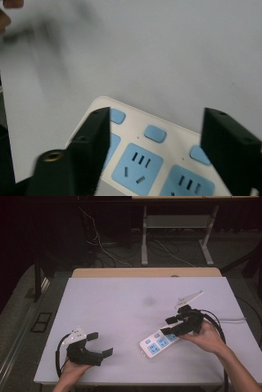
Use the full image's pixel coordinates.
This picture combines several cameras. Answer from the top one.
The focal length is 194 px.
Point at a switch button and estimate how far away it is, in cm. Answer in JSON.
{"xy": [153, 133], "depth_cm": 16.9}
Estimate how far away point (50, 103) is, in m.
0.249
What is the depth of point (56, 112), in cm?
24.1
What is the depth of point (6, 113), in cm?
25.8
